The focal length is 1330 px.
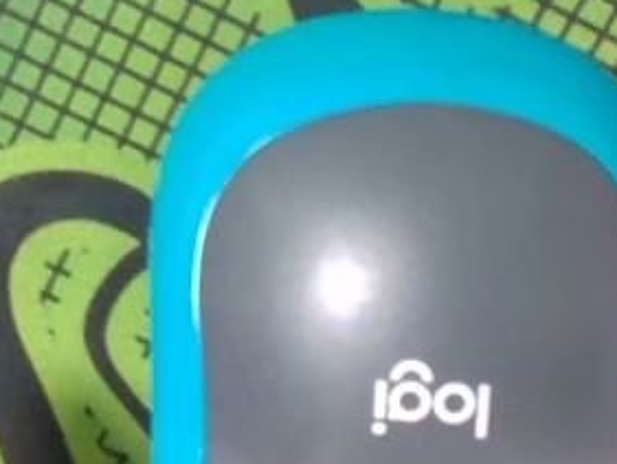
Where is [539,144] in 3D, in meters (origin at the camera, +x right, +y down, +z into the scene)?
(0.023, -0.009, 0.130)

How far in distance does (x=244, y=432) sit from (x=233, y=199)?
23 mm

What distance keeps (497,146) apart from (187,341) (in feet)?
0.12

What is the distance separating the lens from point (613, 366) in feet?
0.43

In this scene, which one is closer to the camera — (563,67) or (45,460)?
(563,67)

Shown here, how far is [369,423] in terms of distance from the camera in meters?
0.13

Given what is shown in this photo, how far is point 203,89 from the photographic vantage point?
0.14 m

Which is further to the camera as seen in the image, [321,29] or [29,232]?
[29,232]

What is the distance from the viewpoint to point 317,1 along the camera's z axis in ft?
0.50

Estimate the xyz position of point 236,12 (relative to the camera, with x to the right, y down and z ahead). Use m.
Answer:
(-0.008, -0.025, 0.153)

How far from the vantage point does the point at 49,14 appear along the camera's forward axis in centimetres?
15.3

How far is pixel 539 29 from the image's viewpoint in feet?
0.50

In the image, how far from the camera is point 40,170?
15.8cm

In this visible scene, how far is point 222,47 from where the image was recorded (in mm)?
154

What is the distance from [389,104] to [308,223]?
0.01 metres

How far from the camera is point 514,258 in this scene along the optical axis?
0.421 ft

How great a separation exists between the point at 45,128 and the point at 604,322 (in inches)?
2.68

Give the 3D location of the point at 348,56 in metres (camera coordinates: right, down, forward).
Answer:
(0.004, -0.018, 0.134)

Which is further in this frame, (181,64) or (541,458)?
(181,64)

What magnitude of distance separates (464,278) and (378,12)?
0.104ft

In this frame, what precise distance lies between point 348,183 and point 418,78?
0.01 metres
